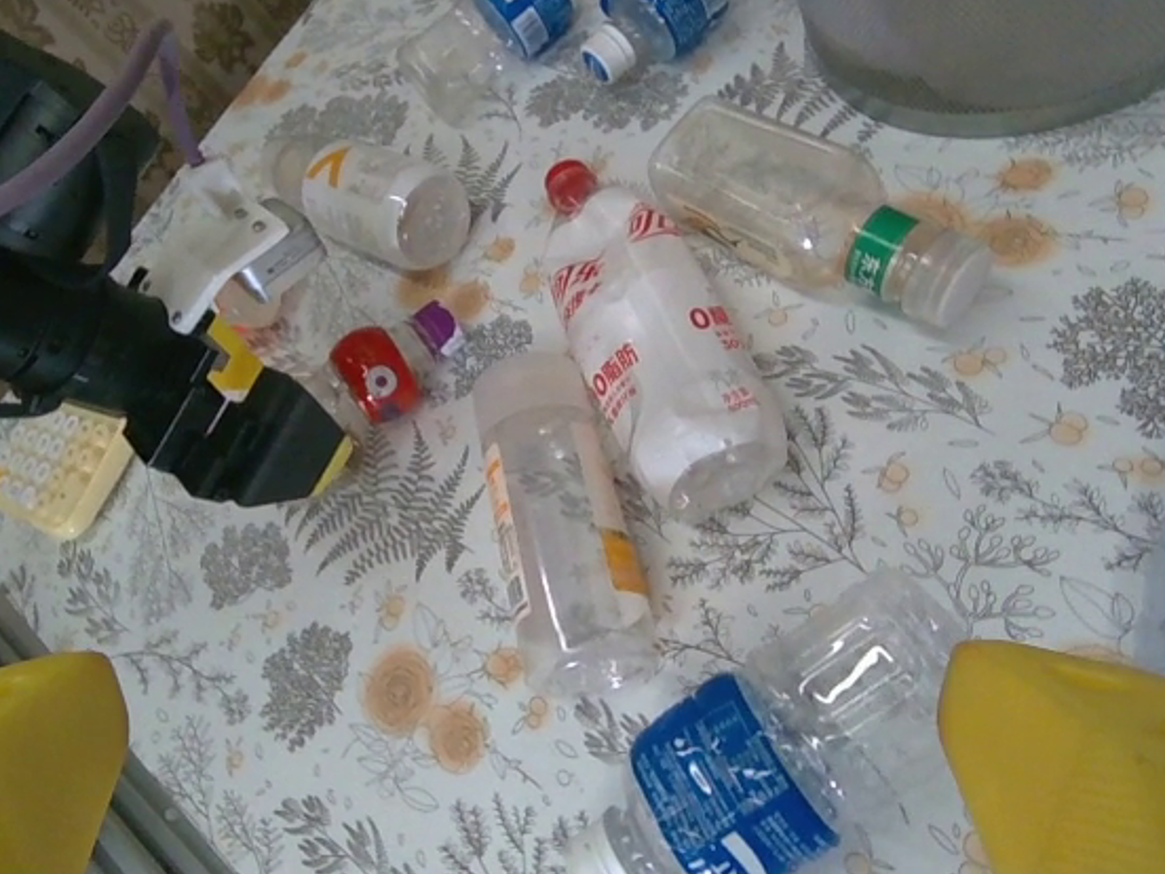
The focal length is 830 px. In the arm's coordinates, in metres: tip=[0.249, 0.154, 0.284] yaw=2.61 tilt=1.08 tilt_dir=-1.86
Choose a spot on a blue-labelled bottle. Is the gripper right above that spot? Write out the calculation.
Blue-labelled bottle: at (750, 786)
Spot straight below the gripper: (819, 833)
Offset right in the picture ≈ -0.018 m
Offset up in the picture ≈ 0.014 m
Picture right, in the arm's axes = (cos(yaw), sin(yaw)) = (cos(2.61), sin(2.61)) = (-0.862, 0.507)
Picture up, in the arm's axes = (-sin(yaw), cos(yaw)) = (-0.507, -0.862)
Move = offset right × picture right + offset up × picture up = -0.018 × (-0.862, 0.507) + 0.014 × (-0.507, -0.862) = (0.008, -0.021) m
Target = tip + move = (0.249, 0.154) + (0.008, -0.021) = (0.257, 0.133) m
Length of the move = √(0.008² + (-0.021)²) = 0.022 m
Lined up (within 0.02 m)? 0.022 ≥ 0.02, so no
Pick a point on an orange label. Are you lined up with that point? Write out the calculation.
Orange label: at (625, 564)
Spot straight below the gripper: (819, 833)
Offset right in the picture ≈ -0.058 m
Offset up in the picture ≈ 0.102 m
Picture right, in the arm's axes = (cos(yaw), sin(yaw)) = (cos(2.61), sin(2.61)) = (-0.862, 0.507)
Picture up, in the arm's axes = (-sin(yaw), cos(yaw)) = (-0.507, -0.862)
Move = offset right × picture right + offset up × picture up = -0.058 × (-0.862, 0.507) + 0.102 × (-0.507, -0.862) = (-0.002, -0.117) m
Target = tip + move = (0.249, 0.154) + (-0.002, -0.117) = (0.247, 0.037) m
Length of the move = √((-0.002)² + (-0.117)²) = 0.117 m
Lined up (within 0.02 m)? 0.117 ≥ 0.02, so no
